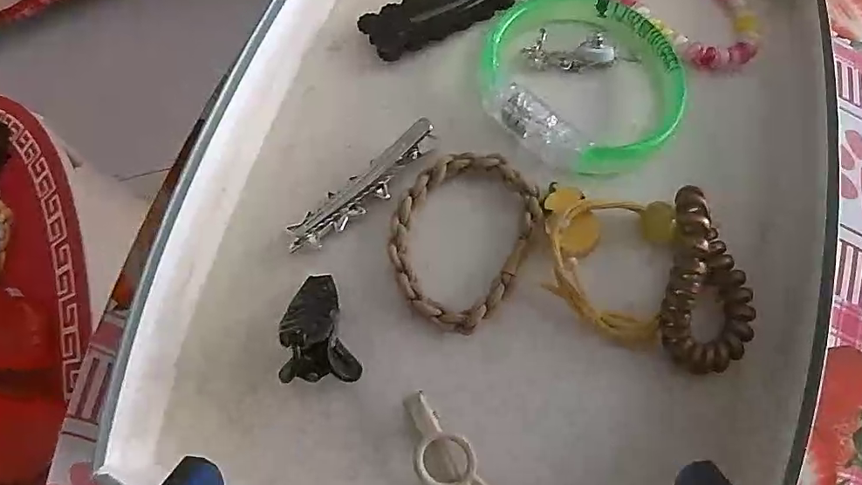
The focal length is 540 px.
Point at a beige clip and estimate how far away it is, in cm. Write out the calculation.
Location: (454, 480)
Opposite edges: (422, 482), (475, 456)
Size in the image = √((475 − 422)² + (482 − 456)²) = 59 px
Physical size ≈ 1.9 cm
Depth = focal length × physical size / size in the image = 540 × 1.9 / 59 = 17.4 cm
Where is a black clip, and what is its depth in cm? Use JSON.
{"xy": [454, 0], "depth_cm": 19.2}
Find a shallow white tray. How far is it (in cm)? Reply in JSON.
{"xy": [818, 201], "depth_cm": 15.6}
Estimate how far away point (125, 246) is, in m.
0.489
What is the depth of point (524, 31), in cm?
19.1
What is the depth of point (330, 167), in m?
0.188
